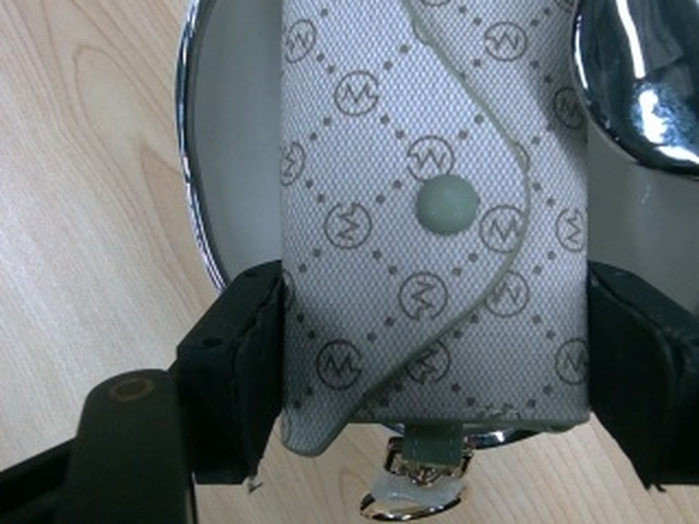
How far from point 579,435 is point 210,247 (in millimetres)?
175

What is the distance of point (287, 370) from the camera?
87 millimetres

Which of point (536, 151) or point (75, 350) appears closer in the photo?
point (536, 151)

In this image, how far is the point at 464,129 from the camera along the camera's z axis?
7.7 cm

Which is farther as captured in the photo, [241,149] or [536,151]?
[241,149]

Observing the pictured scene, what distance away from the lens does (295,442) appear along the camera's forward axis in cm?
8.6

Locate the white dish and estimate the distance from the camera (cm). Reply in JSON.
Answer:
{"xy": [230, 164], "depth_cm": 12.8}

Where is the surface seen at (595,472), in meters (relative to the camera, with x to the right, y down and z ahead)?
(0.109, 0.094, 0.201)

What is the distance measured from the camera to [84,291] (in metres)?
0.197

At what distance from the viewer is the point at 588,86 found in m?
0.074

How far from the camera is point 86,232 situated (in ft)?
0.637

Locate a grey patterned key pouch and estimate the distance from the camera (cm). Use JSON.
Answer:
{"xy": [427, 219], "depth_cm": 7.9}

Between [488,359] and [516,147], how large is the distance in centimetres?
3.7

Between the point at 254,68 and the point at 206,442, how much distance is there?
7.6cm

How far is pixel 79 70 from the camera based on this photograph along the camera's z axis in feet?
0.616

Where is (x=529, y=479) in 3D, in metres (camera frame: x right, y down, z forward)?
(0.079, 0.096, 0.202)

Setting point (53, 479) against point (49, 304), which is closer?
point (53, 479)

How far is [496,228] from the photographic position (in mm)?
77
